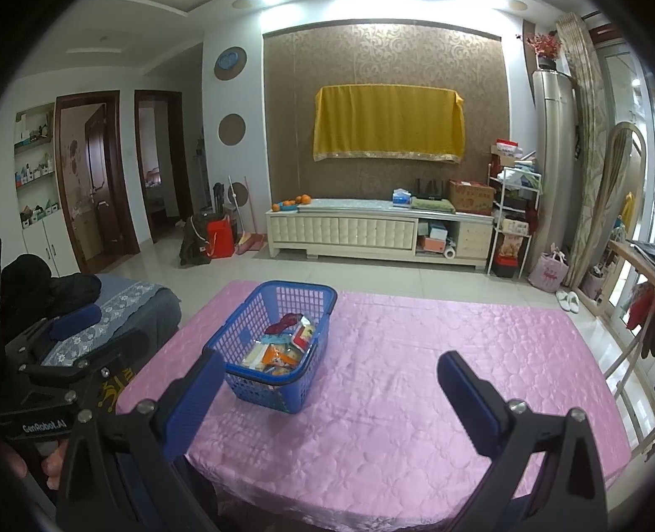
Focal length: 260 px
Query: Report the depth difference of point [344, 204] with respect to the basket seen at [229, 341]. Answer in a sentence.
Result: The front-to-back separation from the basket seen at [229, 341] back to point [344, 204] is 1.46 meters.
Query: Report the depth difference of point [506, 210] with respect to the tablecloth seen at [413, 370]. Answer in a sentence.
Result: The front-to-back separation from the tablecloth seen at [413, 370] back to point [506, 210] is 1.00 meters.
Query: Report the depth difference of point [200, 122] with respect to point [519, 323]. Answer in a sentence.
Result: The front-to-back separation from point [519, 323] back to point [200, 122] is 2.28 meters.
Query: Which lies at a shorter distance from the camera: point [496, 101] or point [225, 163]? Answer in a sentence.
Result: In this photo, of point [496, 101] and point [225, 163], the one closer to the camera is point [496, 101].
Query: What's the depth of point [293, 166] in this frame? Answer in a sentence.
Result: From where the picture was taken, point [293, 166] is about 2.11 meters away.
